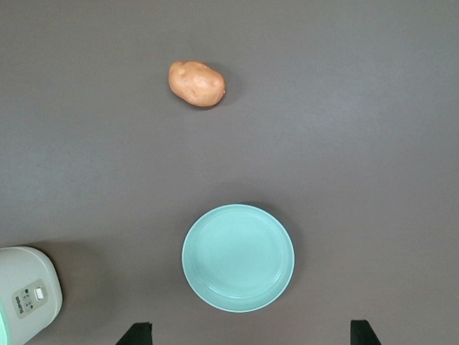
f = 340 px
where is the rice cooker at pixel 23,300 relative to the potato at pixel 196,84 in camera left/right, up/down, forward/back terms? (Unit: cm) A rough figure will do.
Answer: Left by 27 cm, down by 34 cm and back by 1 cm.
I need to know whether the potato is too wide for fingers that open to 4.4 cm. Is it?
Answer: Yes.
